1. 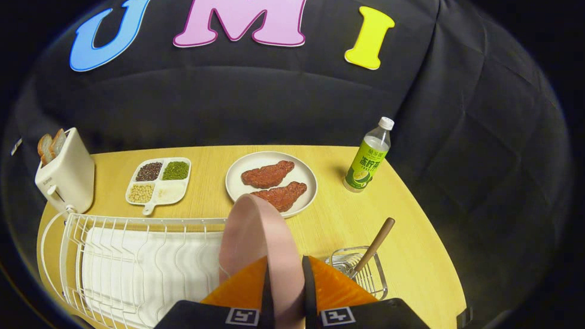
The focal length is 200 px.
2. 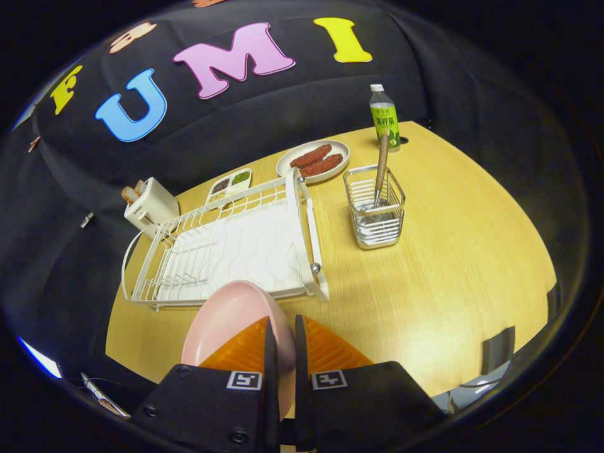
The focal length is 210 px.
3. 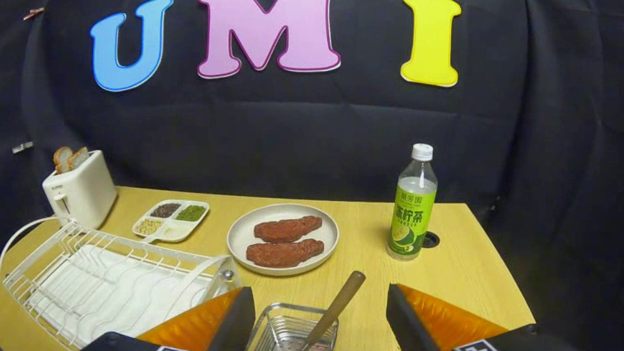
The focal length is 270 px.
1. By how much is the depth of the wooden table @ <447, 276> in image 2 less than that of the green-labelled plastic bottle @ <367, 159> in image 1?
14.4 cm
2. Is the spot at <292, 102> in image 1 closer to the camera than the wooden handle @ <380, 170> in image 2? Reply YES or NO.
NO
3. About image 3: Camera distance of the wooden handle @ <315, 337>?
About 19.5 cm
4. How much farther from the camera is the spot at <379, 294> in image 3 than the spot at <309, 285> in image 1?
23.7 cm
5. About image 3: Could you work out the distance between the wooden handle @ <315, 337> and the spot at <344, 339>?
About 9.8 cm
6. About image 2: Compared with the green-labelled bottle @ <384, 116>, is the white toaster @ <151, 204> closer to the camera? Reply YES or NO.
NO
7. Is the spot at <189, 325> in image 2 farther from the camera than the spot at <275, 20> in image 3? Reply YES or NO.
NO
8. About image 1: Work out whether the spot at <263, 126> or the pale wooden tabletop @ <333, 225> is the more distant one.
The spot at <263, 126>
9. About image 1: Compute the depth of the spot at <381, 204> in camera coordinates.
About 41.9 cm
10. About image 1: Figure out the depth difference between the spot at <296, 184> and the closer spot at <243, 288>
About 32.5 cm
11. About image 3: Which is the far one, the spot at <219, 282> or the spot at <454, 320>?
The spot at <219, 282>
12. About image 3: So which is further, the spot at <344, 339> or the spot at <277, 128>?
The spot at <277, 128>
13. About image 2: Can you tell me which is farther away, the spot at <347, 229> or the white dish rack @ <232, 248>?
The white dish rack @ <232, 248>
